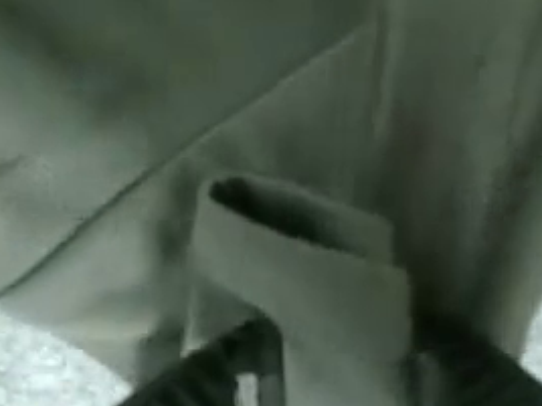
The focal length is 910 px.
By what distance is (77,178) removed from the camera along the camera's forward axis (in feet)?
0.506

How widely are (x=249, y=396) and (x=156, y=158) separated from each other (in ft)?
0.164

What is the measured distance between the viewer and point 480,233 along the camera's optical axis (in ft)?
0.501

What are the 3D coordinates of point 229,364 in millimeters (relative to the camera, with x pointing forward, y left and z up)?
(123, 5, -22)

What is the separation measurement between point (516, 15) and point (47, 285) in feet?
0.299

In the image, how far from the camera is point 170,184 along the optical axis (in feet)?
0.508

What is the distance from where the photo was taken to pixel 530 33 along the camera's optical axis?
0.471ft

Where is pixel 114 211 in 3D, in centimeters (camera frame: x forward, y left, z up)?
(15.6, 2.6, -0.1)

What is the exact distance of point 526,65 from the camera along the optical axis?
0.478ft

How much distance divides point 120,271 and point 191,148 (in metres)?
0.025

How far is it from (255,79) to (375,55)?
20 millimetres

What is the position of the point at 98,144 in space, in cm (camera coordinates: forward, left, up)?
(15.2, 2.8, 1.0)

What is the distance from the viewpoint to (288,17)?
146mm

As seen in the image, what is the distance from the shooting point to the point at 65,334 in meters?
0.175

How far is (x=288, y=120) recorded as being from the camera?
15.2 centimetres

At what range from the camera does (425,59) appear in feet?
0.475
